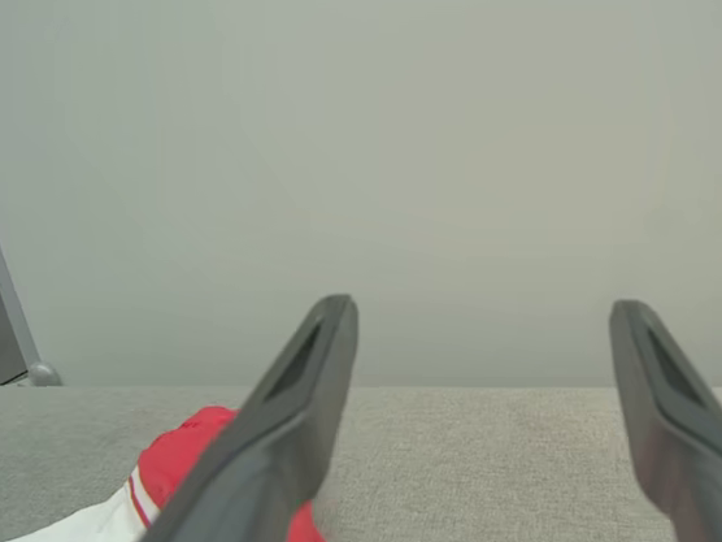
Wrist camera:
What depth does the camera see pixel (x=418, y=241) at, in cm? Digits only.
62.3

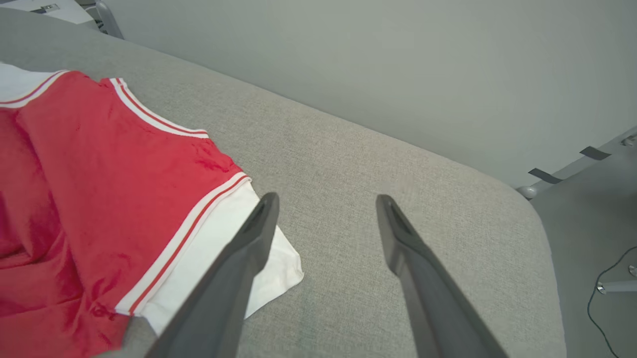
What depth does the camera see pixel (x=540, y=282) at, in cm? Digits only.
29.4

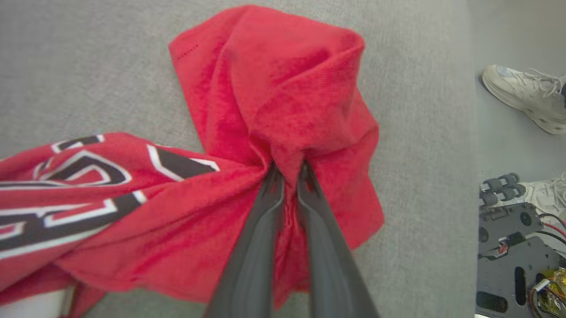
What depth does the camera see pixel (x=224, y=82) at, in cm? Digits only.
13.0

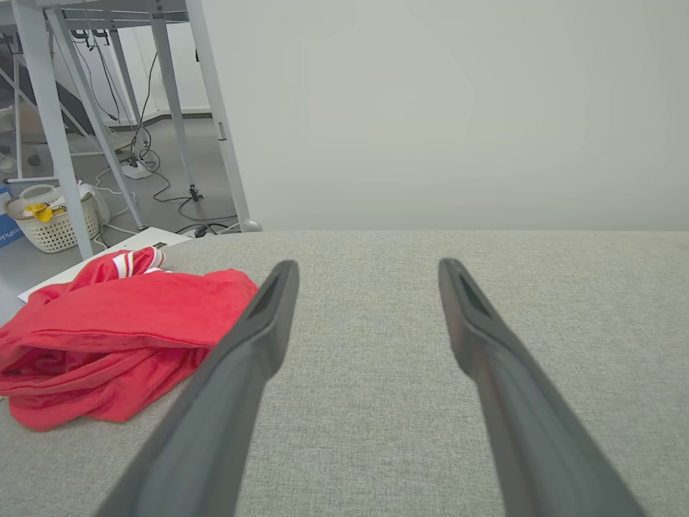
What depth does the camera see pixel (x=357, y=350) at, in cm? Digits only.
27.2

